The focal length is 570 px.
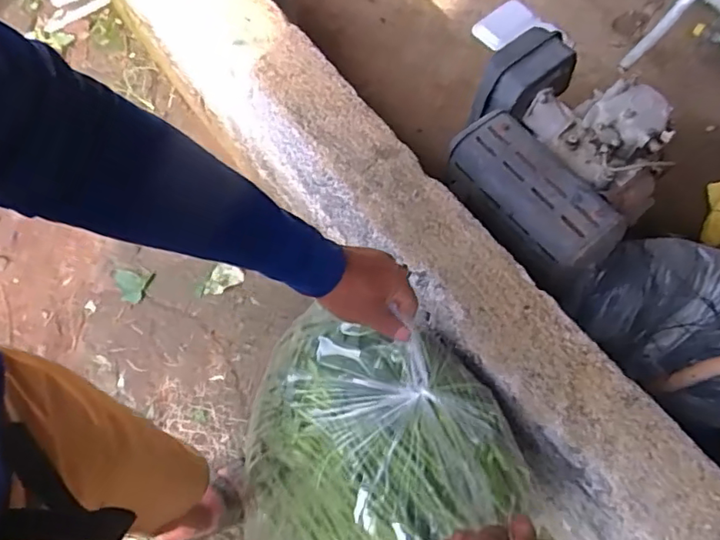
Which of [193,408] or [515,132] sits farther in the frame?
[193,408]

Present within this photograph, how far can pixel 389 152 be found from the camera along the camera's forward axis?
742 mm

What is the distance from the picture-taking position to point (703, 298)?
0.884 meters

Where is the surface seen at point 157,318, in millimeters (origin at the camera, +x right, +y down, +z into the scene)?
(-476, 115, 1328)

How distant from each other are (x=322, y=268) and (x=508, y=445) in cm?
25.3

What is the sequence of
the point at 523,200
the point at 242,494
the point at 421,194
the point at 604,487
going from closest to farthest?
the point at 604,487, the point at 421,194, the point at 523,200, the point at 242,494

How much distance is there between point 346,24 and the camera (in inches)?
57.46

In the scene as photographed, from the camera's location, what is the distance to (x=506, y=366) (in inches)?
24.74

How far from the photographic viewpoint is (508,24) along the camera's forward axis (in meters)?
1.482

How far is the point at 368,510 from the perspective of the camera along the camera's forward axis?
0.551 m

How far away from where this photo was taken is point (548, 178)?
80.6cm

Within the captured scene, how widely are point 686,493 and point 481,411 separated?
0.707ft

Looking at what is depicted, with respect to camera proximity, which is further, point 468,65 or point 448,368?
point 468,65

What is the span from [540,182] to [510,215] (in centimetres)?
6.4

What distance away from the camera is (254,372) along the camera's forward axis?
127.1 cm

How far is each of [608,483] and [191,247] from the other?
0.474m

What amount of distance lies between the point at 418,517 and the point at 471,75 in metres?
1.196

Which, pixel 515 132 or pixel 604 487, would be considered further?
pixel 515 132

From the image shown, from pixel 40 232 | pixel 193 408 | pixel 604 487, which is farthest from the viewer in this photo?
pixel 40 232

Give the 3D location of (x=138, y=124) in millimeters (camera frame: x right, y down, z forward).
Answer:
(-154, -101, 393)

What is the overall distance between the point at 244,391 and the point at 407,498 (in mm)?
780

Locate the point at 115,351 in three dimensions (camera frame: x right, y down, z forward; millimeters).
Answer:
(-563, 187, 1299)

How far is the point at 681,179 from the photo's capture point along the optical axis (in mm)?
1389
